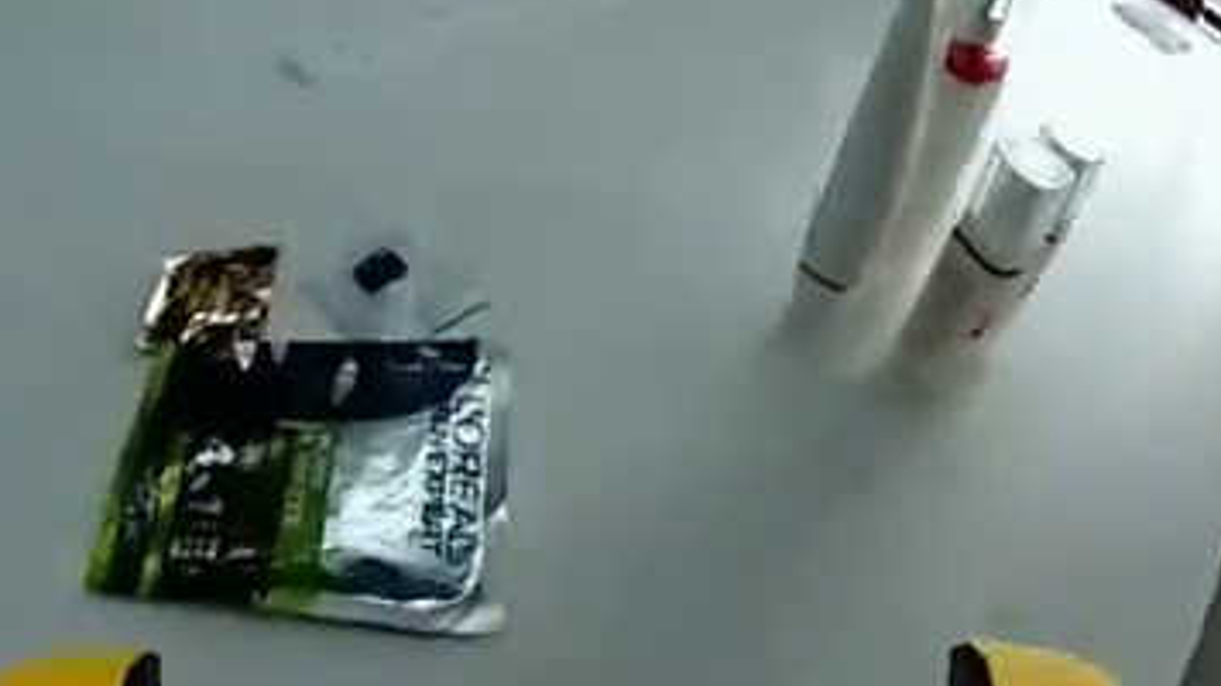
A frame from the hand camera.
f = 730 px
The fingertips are 10.5 cm off the table.
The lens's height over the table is 23.3 cm.
